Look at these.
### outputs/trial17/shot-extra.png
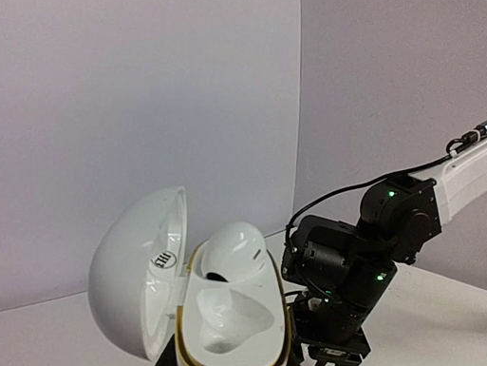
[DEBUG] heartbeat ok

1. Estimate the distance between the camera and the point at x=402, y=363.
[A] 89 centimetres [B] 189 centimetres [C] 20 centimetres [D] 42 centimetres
D
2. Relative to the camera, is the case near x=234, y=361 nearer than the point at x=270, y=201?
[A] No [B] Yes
B
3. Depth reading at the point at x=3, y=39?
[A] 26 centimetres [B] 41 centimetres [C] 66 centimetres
B
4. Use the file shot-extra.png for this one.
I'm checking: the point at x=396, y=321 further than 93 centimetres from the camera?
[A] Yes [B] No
B
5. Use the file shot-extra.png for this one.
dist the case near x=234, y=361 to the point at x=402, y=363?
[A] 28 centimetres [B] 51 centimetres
B
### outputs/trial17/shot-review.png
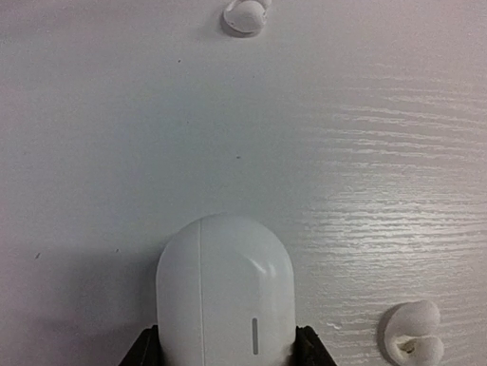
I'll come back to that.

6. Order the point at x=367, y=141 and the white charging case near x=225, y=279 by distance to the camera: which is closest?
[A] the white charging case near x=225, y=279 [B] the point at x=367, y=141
A
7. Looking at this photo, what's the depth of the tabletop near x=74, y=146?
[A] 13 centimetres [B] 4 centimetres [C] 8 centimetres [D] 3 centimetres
A
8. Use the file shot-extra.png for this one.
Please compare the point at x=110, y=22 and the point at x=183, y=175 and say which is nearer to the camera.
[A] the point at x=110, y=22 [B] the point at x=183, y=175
A
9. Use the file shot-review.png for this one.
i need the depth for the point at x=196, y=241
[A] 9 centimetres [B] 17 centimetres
A
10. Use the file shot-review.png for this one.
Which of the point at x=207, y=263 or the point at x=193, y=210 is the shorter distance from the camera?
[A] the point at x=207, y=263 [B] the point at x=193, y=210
A
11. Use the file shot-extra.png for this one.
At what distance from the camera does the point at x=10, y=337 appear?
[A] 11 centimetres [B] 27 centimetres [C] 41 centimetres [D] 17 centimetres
C
